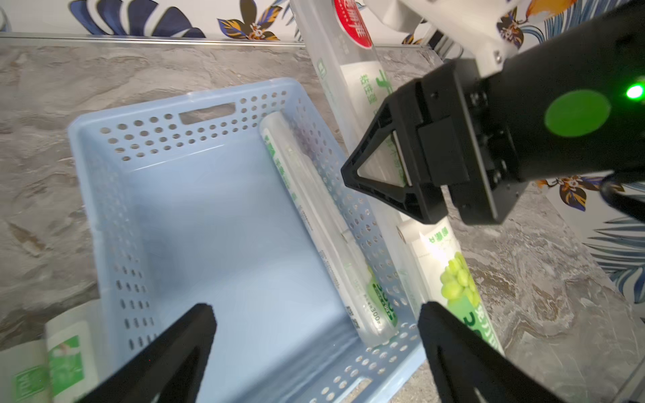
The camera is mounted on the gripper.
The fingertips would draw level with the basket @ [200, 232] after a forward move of sixteen centimetres.
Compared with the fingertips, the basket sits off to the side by fourteen centimetres left.
